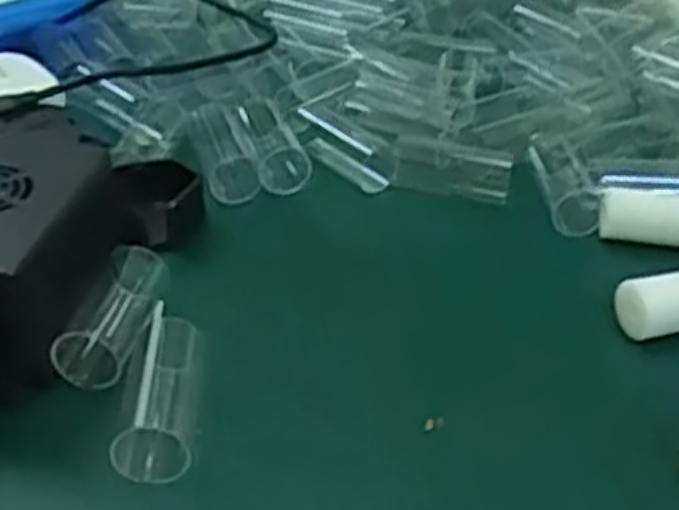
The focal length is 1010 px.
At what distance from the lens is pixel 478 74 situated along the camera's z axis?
50.4 centimetres

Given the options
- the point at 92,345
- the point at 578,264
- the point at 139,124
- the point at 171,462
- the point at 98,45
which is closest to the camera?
the point at 171,462

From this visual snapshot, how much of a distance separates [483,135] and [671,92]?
0.097 m

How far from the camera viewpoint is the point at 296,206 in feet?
1.353

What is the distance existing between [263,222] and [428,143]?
8.2 centimetres

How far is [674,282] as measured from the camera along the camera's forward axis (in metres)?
0.343

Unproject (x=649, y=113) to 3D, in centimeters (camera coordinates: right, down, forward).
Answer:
(14.7, -6.7, 47.5)

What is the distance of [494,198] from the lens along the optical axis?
42.1cm

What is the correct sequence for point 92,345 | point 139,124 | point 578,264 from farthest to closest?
point 139,124 → point 578,264 → point 92,345

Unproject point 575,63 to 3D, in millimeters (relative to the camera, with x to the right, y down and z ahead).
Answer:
(121, -98, 514)

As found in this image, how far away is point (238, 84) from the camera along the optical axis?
1.491 feet

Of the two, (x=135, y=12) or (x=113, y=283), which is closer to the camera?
(x=113, y=283)

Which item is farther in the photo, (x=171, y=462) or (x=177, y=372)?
(x=177, y=372)

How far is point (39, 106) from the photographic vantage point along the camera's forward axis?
0.423 metres

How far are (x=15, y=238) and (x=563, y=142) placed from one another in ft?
0.806

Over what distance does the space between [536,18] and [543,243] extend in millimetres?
208

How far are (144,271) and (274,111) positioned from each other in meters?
0.139

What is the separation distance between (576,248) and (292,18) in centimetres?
22.2

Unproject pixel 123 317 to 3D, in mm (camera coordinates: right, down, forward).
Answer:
(-69, 20, 326)

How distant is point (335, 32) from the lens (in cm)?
52.6

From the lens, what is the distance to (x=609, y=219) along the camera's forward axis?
0.394 metres

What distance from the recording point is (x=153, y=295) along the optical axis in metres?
0.344
